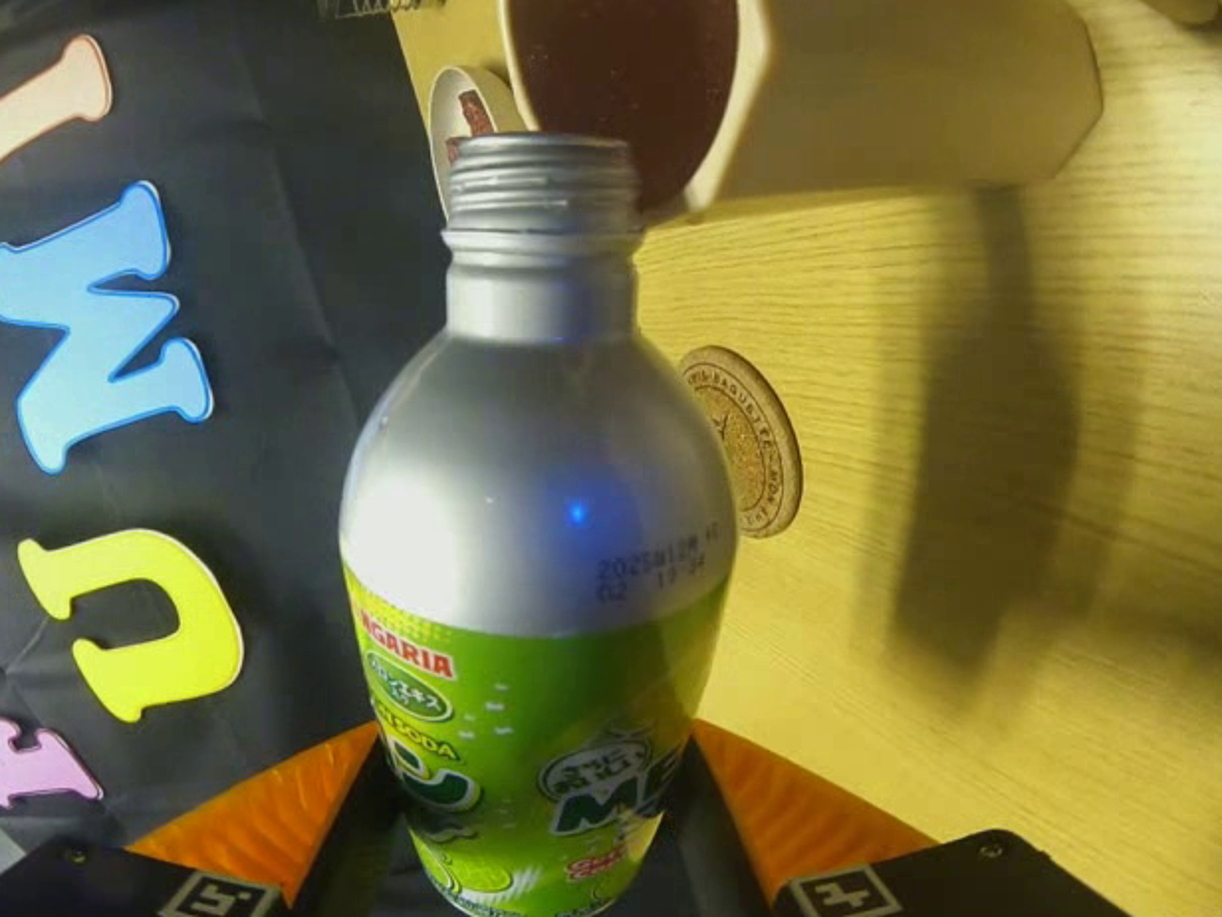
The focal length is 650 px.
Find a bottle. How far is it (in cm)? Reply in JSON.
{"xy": [536, 530], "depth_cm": 7.8}
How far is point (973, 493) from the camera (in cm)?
16.0
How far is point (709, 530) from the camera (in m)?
0.089
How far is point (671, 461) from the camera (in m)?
0.086
